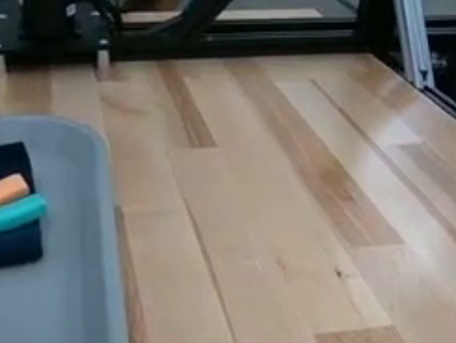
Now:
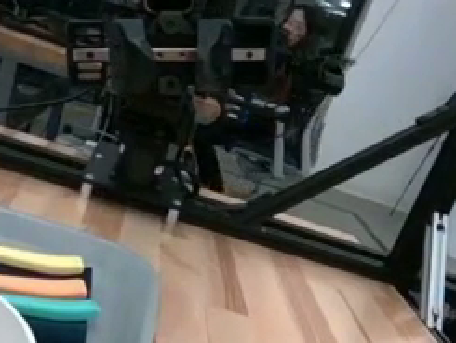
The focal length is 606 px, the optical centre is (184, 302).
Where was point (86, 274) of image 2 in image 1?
[22, 167]
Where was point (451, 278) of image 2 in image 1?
[431, 21]
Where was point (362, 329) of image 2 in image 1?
[346, 116]
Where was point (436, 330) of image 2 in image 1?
[428, 89]
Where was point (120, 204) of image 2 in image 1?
[42, 65]
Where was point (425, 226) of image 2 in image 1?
out of view
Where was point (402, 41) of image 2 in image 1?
out of view
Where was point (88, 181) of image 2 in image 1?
out of view
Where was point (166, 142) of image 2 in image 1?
out of view
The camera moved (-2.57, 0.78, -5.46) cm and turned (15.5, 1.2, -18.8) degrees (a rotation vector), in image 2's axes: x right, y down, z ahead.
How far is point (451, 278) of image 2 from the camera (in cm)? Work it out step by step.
Same point in image 1: (431, 21)
Lens distortion: small
With the camera's turn undone = (431, 21) rotated by (-15.5, -1.2, 18.8) degrees = (447, 284)
Shift in y = 284 − 278 = 6 px, too small to triangulate
Depth by eye ≈ 82.2 cm
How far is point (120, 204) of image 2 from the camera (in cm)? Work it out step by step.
Same point in image 1: (42, 65)
Lens distortion: small
With the camera's turn undone = (42, 65) rotated by (-15.5, -1.2, 18.8) degrees = (92, 205)
Shift in x = 92 − 120 = -28 px
Pixels from centre = 92 − 184 = -92 px
Depth = (focal length × move right − pixels from centre × move ahead) / shift = (606 × (-2.57) − (-92) × (-5.46)) / (-28) = (-1557.42 − 502.32) / (-28) = -2059.74 / (-28) = 73.6 cm
